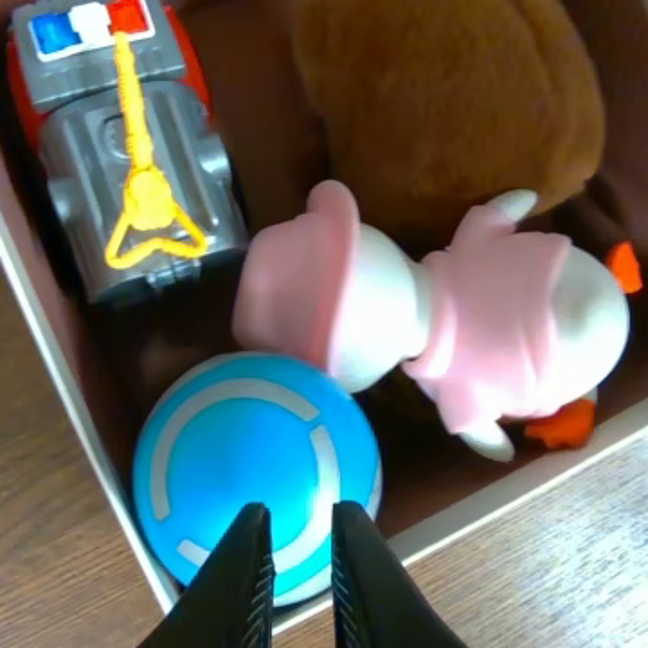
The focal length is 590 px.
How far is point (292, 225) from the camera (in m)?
0.159
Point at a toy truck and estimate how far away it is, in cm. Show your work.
Location: (116, 132)
Endpoints: (41, 165), (207, 110)
Apparent size = sqrt((207 - 41)^2 + (165 - 110)^2) = 175 px
True size: about 4.7 cm
Distance from the camera = focal length * true size / apparent size = 590 * 4.7 / 175 = 15.8 cm
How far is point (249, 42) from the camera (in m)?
0.230
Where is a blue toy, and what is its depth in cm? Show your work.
Location: (256, 434)
Endpoints: (138, 449), (379, 501)
Apparent size = sqrt((379 - 138)^2 + (501 - 449)^2) = 247 px
True size: about 5.6 cm
Distance from the camera = focal length * true size / apparent size = 590 * 5.6 / 247 = 13.4 cm
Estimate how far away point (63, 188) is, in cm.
15.1
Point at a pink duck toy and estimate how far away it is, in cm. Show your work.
Location: (499, 317)
Endpoints: (287, 223), (609, 370)
Apparent size = sqrt((609 - 287)^2 + (370 - 223)^2) = 354 px
True size: about 9.3 cm
Distance from the camera = focal length * true size / apparent size = 590 * 9.3 / 354 = 15.5 cm
